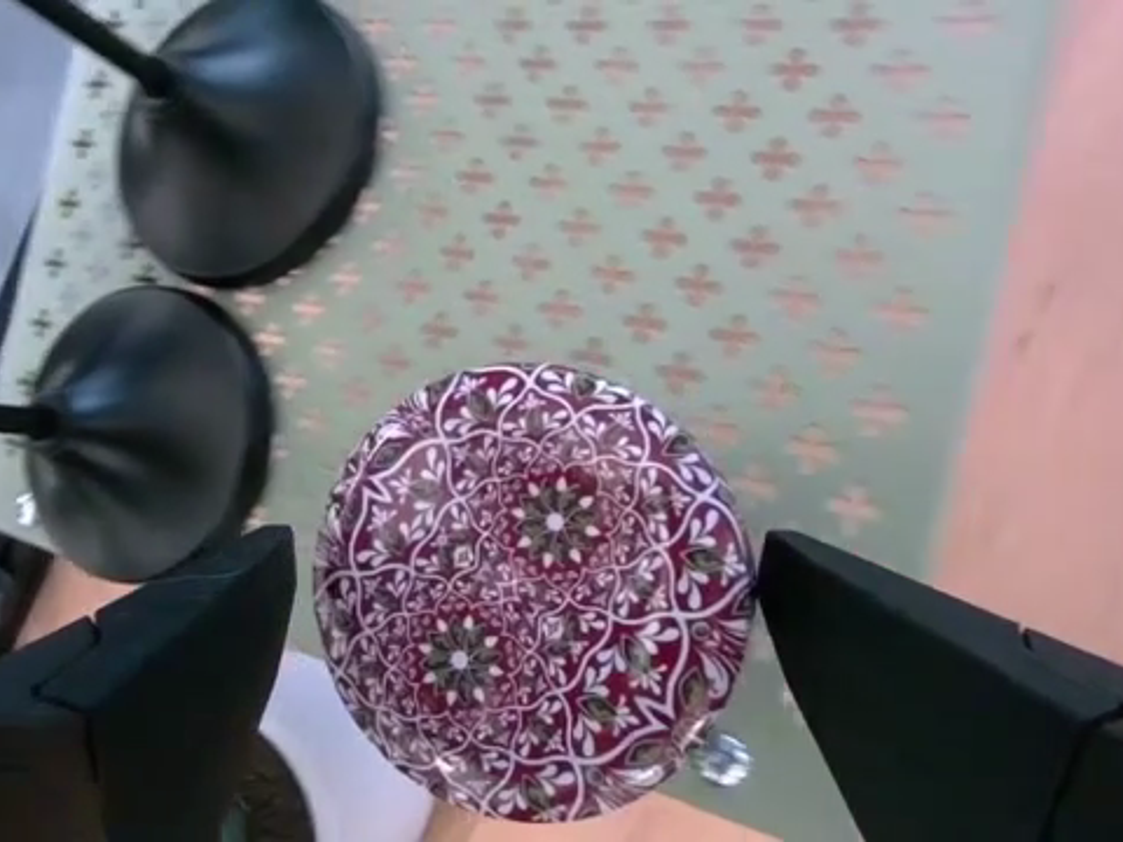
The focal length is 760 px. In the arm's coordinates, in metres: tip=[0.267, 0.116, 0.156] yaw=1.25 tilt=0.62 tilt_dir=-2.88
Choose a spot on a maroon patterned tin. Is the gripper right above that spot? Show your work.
Maroon patterned tin: at (529, 585)
Spot straight below the gripper: (523, 560)
Offset right in the picture ≈ 0.001 m
Offset up in the picture ≈ -0.004 m
Picture right, in the arm's axes = (cos(yaw), sin(yaw)) = (cos(1.25), sin(1.25)) = (0.315, 0.949)
Picture up, in the arm's axes = (-sin(yaw), cos(yaw)) = (-0.949, 0.315)
Move = offset right × picture right + offset up × picture up = 0.001 × (0.315, 0.949) + (-0.004) × (-0.949, 0.315) = (0.004, 0.000) m
New position = tip + move = (0.267, 0.116) + (0.004, 0.000) = (0.271, 0.116) m
Length of the move = √(0.004² + 0.000²) = 0.004 m
Lined up (within 0.02 m)? 0.004 < 0.02, so yes
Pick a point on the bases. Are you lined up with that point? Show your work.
Bases: at (143, 433)
Spot straight below the gripper: (523, 560)
Offset right in the picture ≈ -0.082 m
Offset up in the picture ≈ 0.025 m
Picture right, in the arm's axes = (cos(yaw), sin(yaw)) = (cos(1.25), sin(1.25)) = (0.315, 0.949)
Picture up, in the arm's axes = (-sin(yaw), cos(yaw)) = (-0.949, 0.315)
Move = offset right × picture right + offset up × picture up = -0.082 × (0.315, 0.949) + 0.025 × (-0.949, 0.315) = (-0.050, -0.070) m
New position = tip + move = (0.267, 0.116) + (-0.050, -0.070) = (0.217, 0.046) m
Length of the move = √((-0.050)² + (-0.070)²) = 0.086 m
Lined up (within 0.02 m)? 0.086 ≥ 0.02, so no
